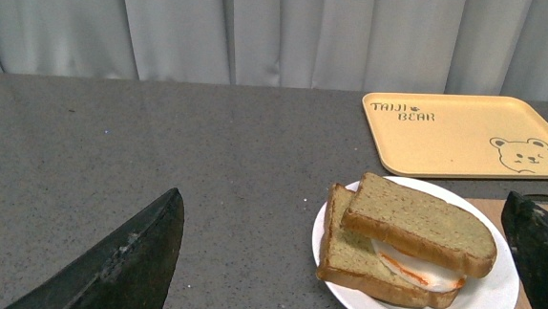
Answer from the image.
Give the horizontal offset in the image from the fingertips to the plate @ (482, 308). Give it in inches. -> 5.9 in to the right.
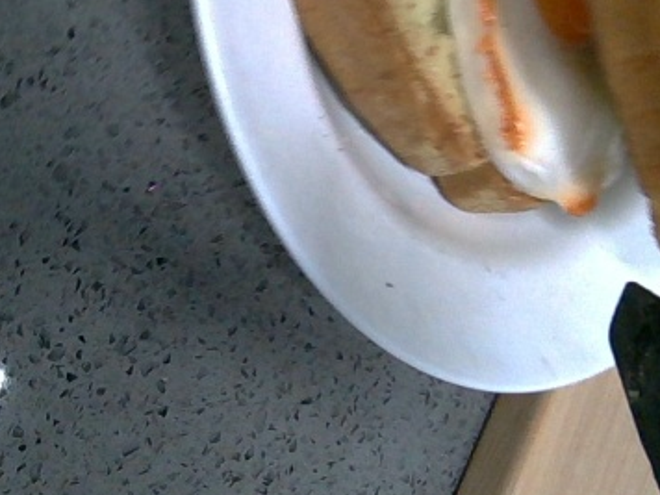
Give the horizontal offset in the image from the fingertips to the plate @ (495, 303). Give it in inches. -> 2.1 in to the right.
